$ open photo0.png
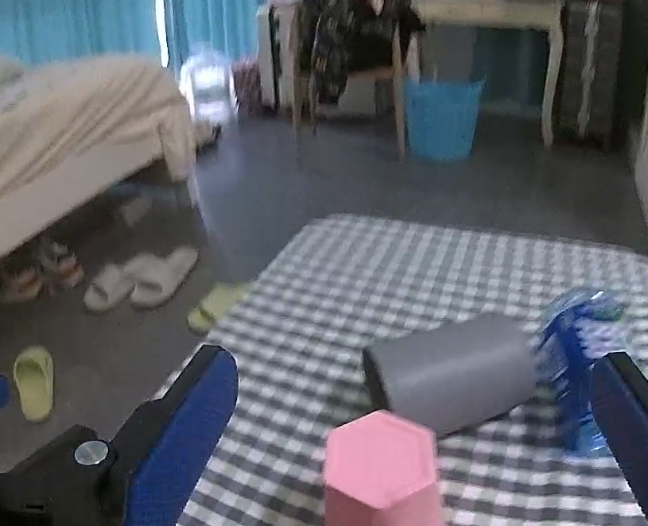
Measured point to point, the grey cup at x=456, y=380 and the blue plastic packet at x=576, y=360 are 8 centimeters apart.
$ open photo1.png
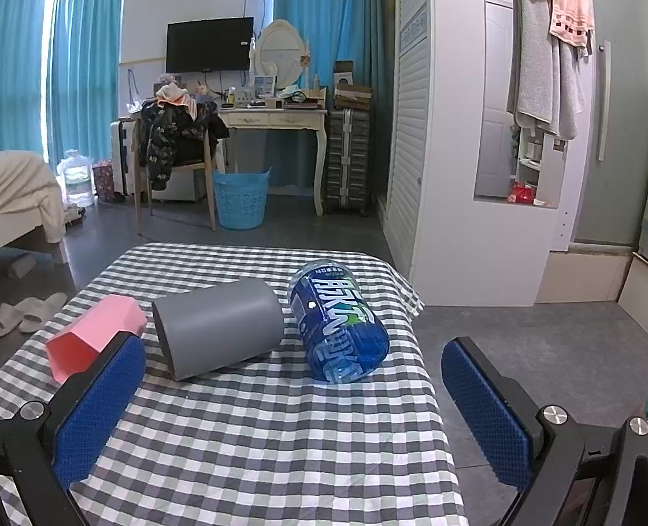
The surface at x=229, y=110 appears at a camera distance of 216 centimeters.
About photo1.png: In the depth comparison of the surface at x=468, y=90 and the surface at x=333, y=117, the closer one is the surface at x=468, y=90.
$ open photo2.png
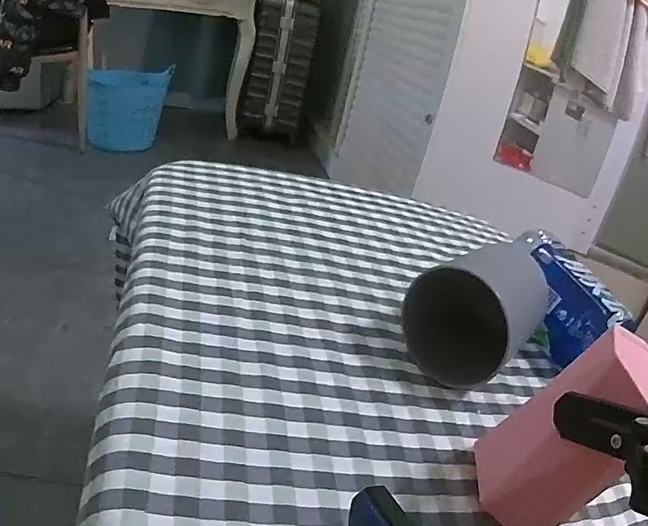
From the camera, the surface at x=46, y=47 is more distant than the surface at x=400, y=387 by 117 centimeters.
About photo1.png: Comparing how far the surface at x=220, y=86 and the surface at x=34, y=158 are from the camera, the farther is the surface at x=220, y=86.
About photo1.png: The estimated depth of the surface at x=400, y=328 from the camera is 36 centimeters.
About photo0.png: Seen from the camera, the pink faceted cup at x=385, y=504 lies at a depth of 18 centimeters.
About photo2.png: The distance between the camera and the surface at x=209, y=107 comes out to 261 centimeters.
